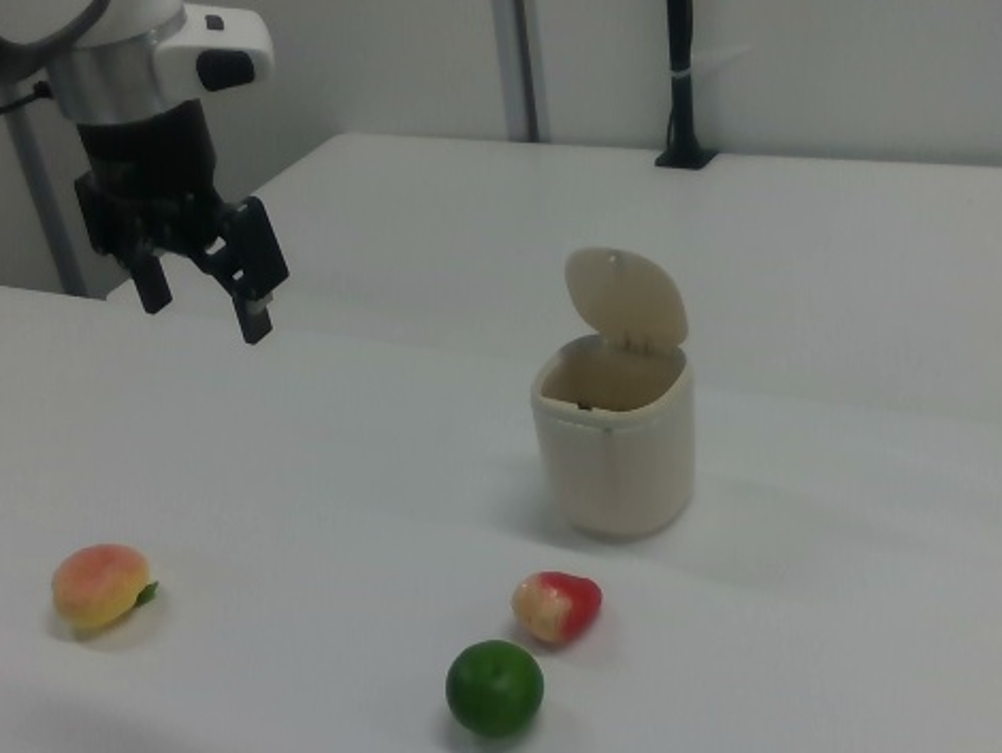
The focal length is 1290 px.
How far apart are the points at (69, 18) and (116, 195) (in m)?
0.145
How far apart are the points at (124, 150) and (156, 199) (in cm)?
3.6
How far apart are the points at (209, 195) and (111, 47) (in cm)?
11.5
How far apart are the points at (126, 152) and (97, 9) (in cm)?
10.1
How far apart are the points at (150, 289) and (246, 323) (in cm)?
9.3
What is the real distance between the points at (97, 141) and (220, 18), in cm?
10.4
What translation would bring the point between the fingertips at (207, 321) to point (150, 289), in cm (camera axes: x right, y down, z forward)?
-4.1, -2.3, 0.6
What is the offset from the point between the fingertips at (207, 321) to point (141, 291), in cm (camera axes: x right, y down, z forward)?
-4.5, -2.1, 0.0
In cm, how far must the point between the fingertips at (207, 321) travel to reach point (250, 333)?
5.1
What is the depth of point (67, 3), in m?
0.658
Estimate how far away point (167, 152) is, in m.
0.772
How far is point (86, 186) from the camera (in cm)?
84.5
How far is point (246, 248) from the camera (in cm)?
79.8
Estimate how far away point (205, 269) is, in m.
0.823
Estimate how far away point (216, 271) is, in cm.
82.3
